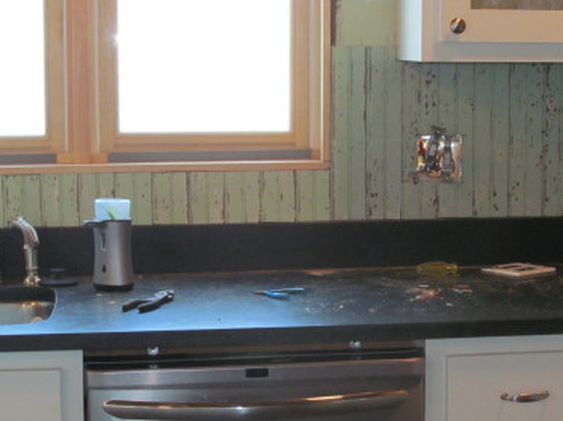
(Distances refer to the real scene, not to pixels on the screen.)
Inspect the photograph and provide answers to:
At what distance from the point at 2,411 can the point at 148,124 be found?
1.02 metres

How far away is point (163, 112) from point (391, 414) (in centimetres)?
110

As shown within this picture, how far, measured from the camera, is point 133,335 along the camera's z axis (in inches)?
90.4

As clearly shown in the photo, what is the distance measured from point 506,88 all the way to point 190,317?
1.14 m

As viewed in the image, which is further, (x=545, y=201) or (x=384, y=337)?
(x=545, y=201)

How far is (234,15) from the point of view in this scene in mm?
3103

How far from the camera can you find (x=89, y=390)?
2.30 meters

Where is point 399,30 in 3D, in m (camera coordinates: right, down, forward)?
(0.29, -0.45, 3.03)

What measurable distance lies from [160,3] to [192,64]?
0.56ft

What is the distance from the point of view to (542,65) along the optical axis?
3.12 metres

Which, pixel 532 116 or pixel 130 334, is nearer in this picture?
pixel 130 334

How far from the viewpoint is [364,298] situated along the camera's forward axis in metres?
2.66

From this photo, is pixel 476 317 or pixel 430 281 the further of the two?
pixel 430 281

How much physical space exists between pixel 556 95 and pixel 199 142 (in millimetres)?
923

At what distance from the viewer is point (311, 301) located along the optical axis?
8.63 feet

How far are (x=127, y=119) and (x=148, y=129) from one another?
0.19 feet

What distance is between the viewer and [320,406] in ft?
7.59

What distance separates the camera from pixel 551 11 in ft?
9.07

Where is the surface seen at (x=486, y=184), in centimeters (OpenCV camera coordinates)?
(53, -7, 313)

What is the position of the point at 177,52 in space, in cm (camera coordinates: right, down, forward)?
(-26, -40, 308)

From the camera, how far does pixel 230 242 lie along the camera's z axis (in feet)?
9.97
